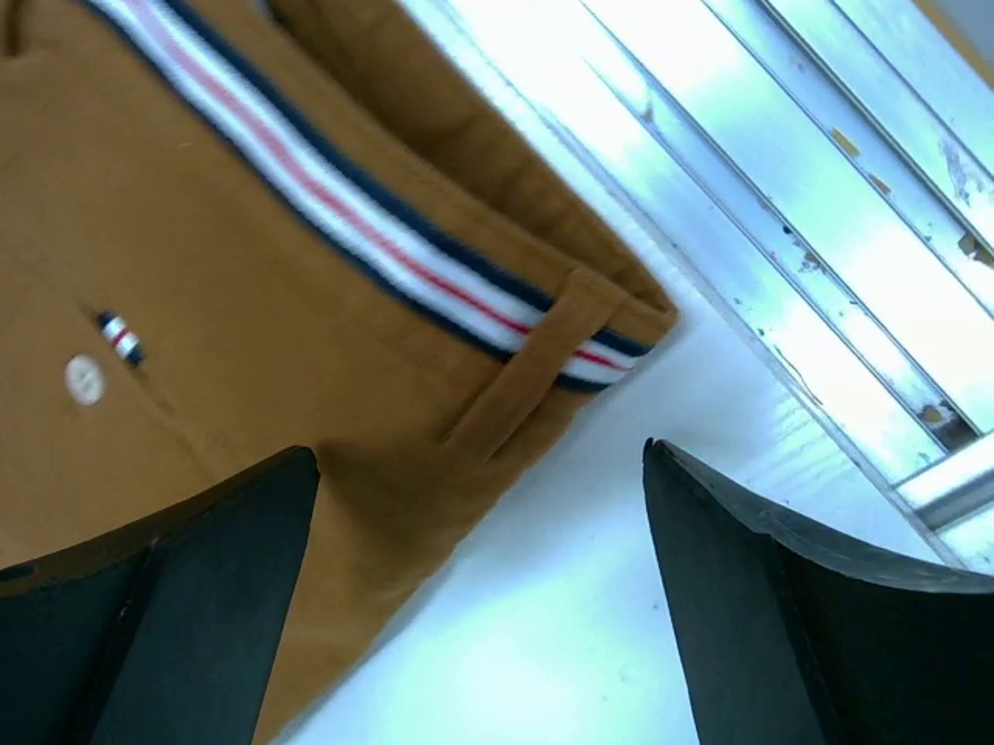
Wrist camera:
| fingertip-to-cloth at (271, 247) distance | 73 millimetres |
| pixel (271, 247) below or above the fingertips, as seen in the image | above |
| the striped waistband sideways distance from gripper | 17 millimetres left |
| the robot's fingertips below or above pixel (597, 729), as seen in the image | above |
